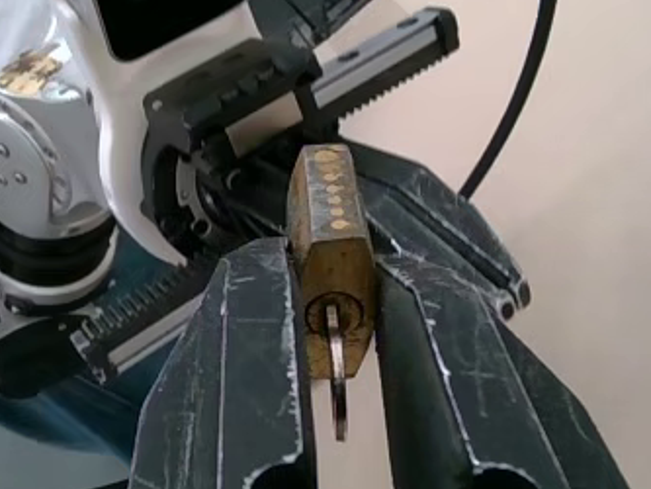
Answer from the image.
Can you tell how far the key at (337, 364) is from the camera (millimeters)? Answer: 103 mm
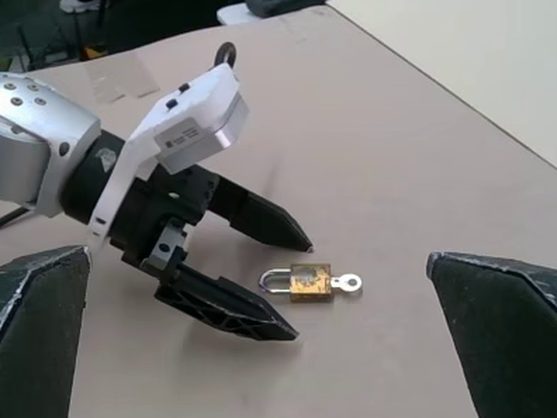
Can you tell how far the padlock at (308, 279) is from the camera (millimeters)? Answer: 315 mm
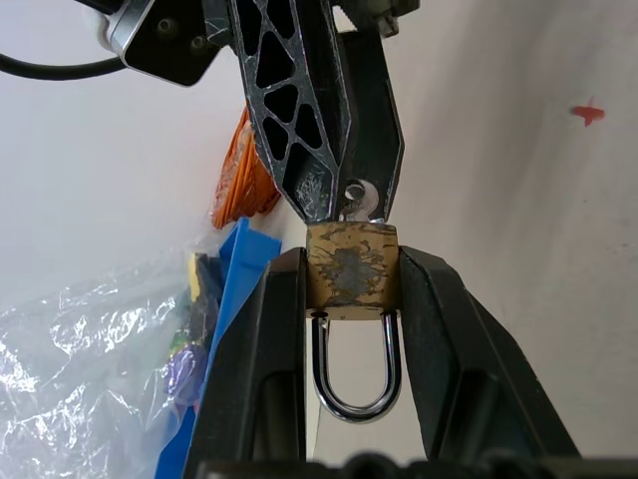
Can you tell how far the key at (357, 196) is from the camera (millimeters)? Answer: 102 mm
